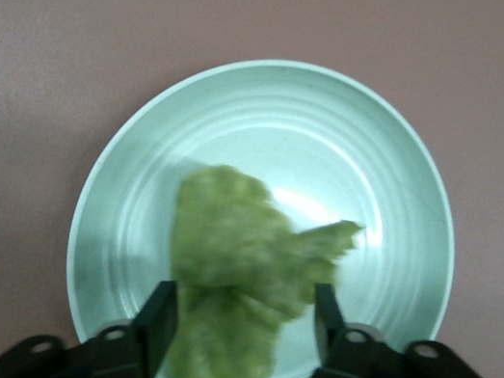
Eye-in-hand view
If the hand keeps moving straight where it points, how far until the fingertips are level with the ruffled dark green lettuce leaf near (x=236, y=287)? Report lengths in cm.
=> 2.0 centimeters.
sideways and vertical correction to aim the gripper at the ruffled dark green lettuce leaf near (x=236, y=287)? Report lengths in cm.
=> Left: 0.6 centimeters / up: 0.2 centimeters.
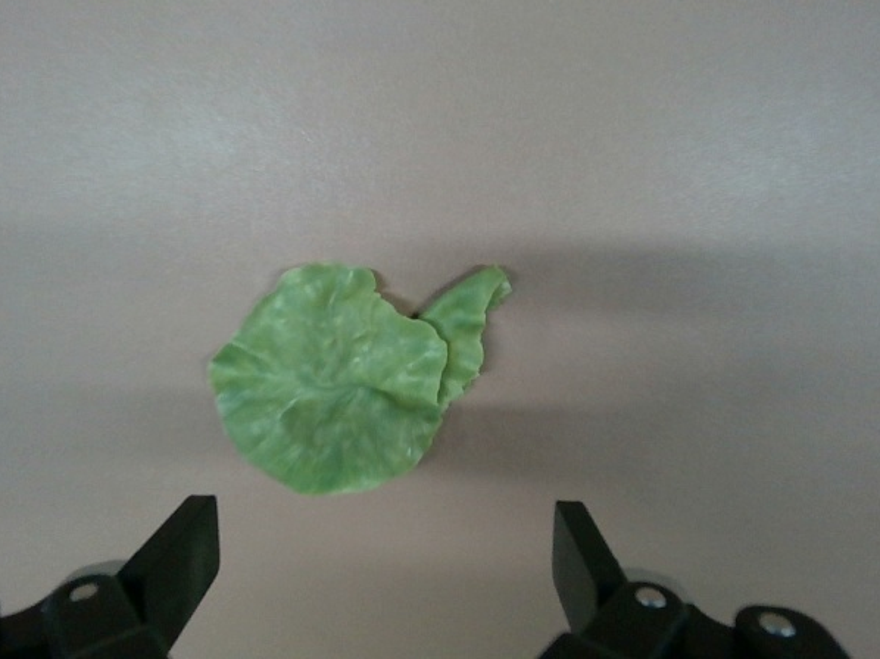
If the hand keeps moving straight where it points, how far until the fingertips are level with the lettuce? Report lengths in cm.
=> 10.6 centimeters.
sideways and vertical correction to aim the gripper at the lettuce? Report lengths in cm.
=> Left: 3.0 centimeters / up: 1.0 centimeters.
